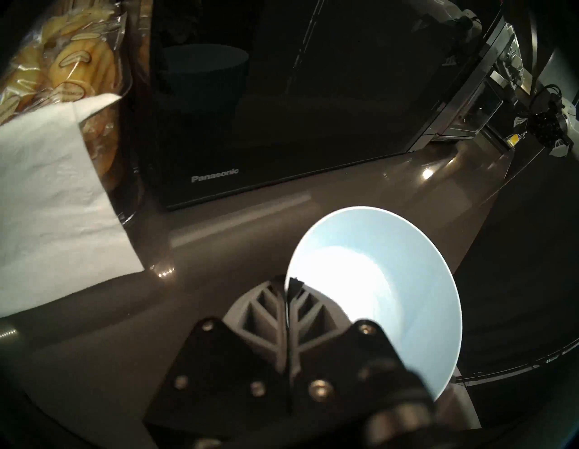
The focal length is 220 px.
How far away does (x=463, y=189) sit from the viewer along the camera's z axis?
17.81 inches

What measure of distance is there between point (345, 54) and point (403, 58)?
0.264 feet

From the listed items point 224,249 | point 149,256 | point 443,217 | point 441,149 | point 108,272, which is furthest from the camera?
point 441,149

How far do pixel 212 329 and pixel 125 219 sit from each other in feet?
0.454

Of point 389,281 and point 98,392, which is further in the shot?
point 389,281

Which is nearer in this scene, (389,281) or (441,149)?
(389,281)

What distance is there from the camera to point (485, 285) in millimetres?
900

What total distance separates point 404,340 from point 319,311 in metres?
0.105

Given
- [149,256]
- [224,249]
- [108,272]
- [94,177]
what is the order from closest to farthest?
[94,177] < [108,272] < [149,256] < [224,249]

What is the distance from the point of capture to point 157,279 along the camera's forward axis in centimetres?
15.1

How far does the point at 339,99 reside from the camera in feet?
0.596

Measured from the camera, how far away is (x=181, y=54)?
0.089 metres

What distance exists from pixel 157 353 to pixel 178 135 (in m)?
0.137

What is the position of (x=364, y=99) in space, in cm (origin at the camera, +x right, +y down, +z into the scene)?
(7.4, -11.9, 20.2)

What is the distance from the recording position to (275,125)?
16.5cm

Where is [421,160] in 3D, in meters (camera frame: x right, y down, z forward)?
(0.281, -0.133, 0.440)

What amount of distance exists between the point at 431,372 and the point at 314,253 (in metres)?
0.104

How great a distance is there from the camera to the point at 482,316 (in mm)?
931

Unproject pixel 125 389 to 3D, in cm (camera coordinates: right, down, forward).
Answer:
(-9.9, 10.1, 10.6)

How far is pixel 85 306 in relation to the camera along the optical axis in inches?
4.81

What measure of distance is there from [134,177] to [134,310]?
107 millimetres

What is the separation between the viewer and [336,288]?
160 mm
